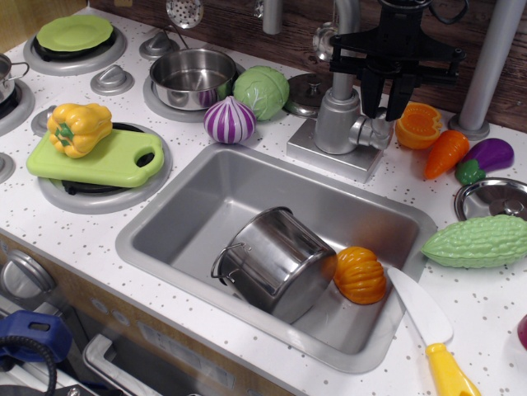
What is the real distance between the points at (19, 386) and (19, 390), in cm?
0.2
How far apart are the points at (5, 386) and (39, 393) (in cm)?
1.9
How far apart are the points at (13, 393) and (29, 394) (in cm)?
0.8
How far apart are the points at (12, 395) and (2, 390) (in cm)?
0.7
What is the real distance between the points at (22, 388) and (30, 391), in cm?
0.5
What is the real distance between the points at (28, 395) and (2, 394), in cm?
1.4
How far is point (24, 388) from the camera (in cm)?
25.8
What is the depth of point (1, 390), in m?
0.258
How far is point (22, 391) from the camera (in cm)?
25.7
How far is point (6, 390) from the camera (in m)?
0.258
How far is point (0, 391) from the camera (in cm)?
25.8
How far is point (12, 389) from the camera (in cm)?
25.8
